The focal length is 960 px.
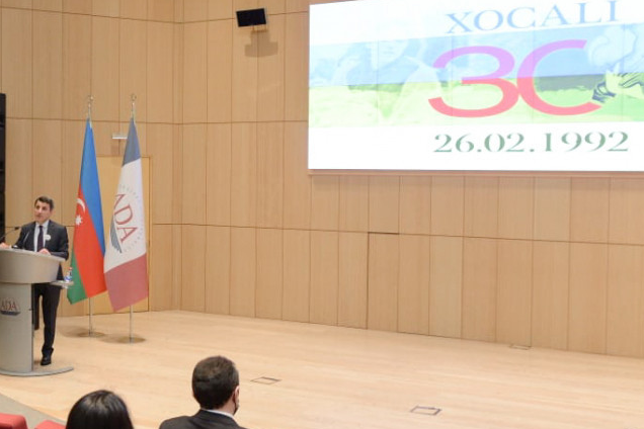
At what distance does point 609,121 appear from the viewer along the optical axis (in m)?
8.29

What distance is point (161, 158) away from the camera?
10.4m

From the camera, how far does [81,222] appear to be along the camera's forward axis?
8459 millimetres

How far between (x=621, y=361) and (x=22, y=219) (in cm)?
576

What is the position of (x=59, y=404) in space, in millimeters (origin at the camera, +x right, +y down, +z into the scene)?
(-1730, 1251, 6200)

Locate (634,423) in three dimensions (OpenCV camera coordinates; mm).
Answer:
(1940, 1306, 6166)

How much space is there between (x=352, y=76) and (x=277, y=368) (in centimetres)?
323

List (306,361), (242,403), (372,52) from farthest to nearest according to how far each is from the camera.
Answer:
(372,52) > (306,361) > (242,403)

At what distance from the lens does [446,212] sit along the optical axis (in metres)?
9.07

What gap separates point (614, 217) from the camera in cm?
835

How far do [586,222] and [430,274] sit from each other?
1.52 m

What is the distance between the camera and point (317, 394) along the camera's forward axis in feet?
22.1

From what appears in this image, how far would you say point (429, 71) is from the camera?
9035 millimetres

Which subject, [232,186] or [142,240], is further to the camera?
[232,186]

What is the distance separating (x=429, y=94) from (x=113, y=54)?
339 cm

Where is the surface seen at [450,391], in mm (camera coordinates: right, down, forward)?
(905, 1258, 6923)

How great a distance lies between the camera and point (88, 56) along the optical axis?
32.4 feet

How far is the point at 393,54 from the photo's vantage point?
9.23 meters

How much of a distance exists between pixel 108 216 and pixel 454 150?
3.76 meters

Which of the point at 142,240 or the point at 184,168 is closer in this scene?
the point at 142,240

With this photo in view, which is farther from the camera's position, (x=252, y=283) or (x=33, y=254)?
(x=252, y=283)

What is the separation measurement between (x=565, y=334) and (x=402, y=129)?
239 cm

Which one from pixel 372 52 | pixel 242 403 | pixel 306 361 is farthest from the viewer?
pixel 372 52
